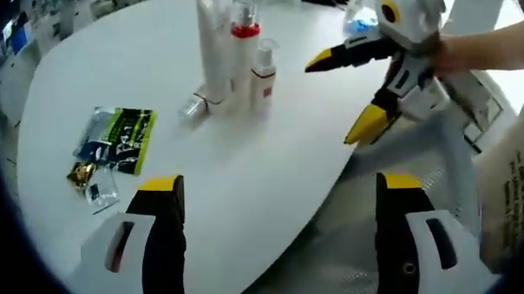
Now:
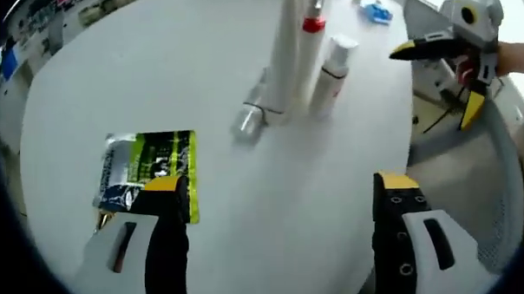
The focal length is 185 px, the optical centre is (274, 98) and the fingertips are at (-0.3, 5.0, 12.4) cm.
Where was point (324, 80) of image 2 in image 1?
[253, 78]
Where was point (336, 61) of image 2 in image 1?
[260, 61]
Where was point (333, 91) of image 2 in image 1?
[262, 89]
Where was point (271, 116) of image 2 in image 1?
[212, 106]
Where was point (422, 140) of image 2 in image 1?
[367, 148]
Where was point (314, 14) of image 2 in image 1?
[246, 22]
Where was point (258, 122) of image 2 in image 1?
[202, 110]
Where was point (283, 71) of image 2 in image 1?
[211, 68]
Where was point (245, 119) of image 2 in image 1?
[192, 106]
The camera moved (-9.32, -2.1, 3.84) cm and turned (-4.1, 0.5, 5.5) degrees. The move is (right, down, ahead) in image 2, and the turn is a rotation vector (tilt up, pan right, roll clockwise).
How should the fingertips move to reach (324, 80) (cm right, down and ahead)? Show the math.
In image 1: (253, 78)
Lens distortion: small
Without the rotation = (253, 78) rotated by (4.1, -0.5, -5.5) degrees = (249, 67)
Disparity in x = 249 − 324 = -75 px
Pixels from centre = 249 − 274 = -25 px
Depth = (focal length × move right − pixels from centre × move ahead) / disparity = (185 × (-9.32) − (-25) × 3.84) / (-75) = (-1724.2 − (-96)) / (-75) = -1628.2 / (-75) = 21.7 cm
Right of the camera ≈ 6.0 cm
Down from the camera ≈ -2.2 cm
Offset = (right, down, depth) − fingertips = (6.0, -2.2, 21.7) − (-0.3, 5.0, 12.4) = (6.3, -7.2, 9.3) cm
Would the fingertips close on that exact spot? no
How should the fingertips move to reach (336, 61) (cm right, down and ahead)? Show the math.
In image 1: (260, 61)
Lens distortion: small
Without the rotation = (260, 61) rotated by (4.1, -0.5, -5.5) degrees = (254, 49)
Disparity in x = 254 − 336 = -82 px
Pixels from centre = 254 − 274 = -20 px
Depth = (focal length × move right − pixels from centre × move ahead) / disparity = (185 × (-9.32) − (-20) × 3.84) / (-82) = (-1724.2 − (-76.8)) / (-82) = -1647.4 / (-82) = 20.1 cm
Right of the camera ≈ 7.1 cm
Down from the camera ≈ -4.3 cm
Offset = (right, down, depth) − fingertips = (7.1, -4.3, 20.1) − (-0.3, 5.0, 12.4) = (7.4, -9.3, 7.7) cm
Would the fingertips close on that exact spot? no
